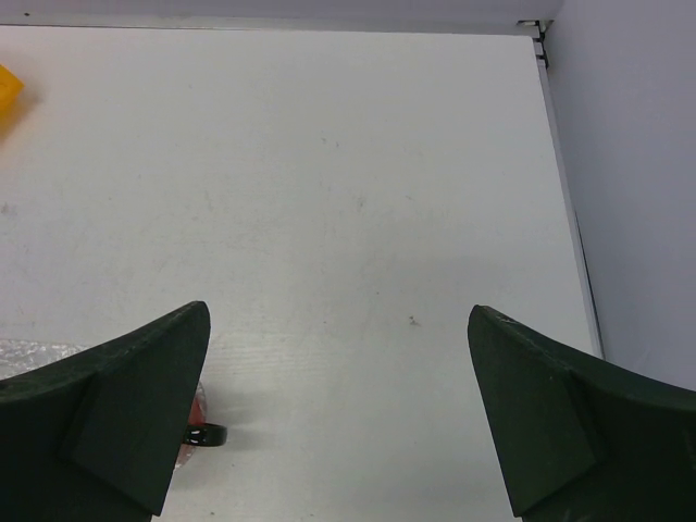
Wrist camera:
Between the surface at (557,147) and the surface at (505,357), the one more in the foreground is the surface at (505,357).
The straight-line distance between the surface at (471,45) and the surface at (507,385) is 55.6 cm.
Between the surface at (256,349) and the surface at (471,45), the one lying at greater depth is the surface at (471,45).
From the lens, the surface at (507,385) is about 11.4 cm away.
The distance from the camera to the surface at (158,365) is 10.8 cm.
Measured from the camera, the surface at (517,382) is 10.8 cm away.
